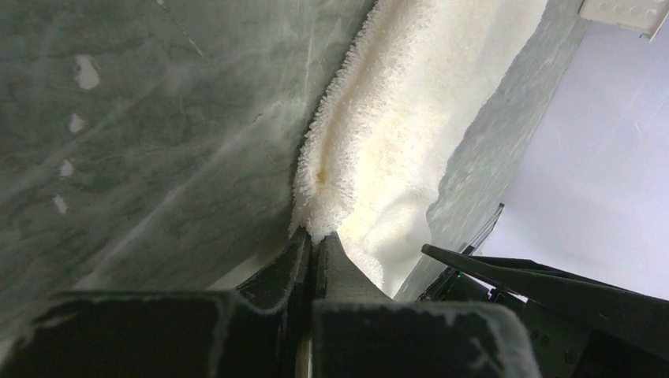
For the fingertips to be even with the white towel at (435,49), the arm must advance 53 mm.
To line the gripper up with the white towel, it needs to move 48 mm to the right.
